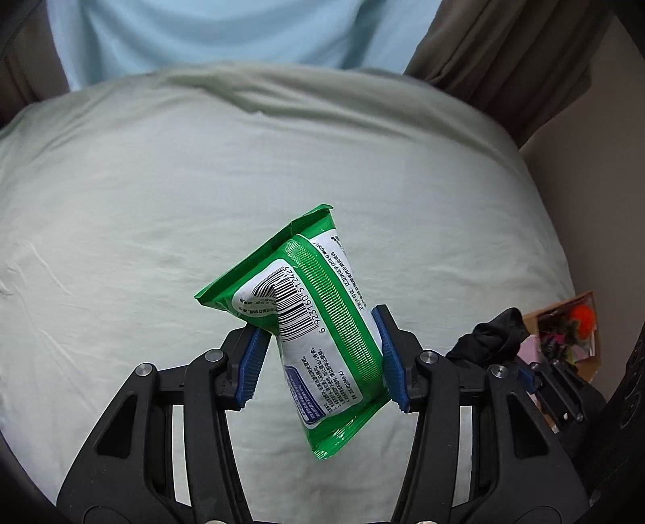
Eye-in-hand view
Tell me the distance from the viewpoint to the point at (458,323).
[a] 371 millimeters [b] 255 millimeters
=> [b]
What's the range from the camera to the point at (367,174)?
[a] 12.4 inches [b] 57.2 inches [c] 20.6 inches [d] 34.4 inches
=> [a]
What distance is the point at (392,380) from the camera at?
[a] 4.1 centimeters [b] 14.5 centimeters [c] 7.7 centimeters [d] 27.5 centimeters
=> [c]
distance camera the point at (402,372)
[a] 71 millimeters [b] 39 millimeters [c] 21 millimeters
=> [a]
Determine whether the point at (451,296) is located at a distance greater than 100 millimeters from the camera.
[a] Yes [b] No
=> [a]
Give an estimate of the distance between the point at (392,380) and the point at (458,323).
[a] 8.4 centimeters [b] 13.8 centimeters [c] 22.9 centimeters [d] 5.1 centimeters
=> [c]
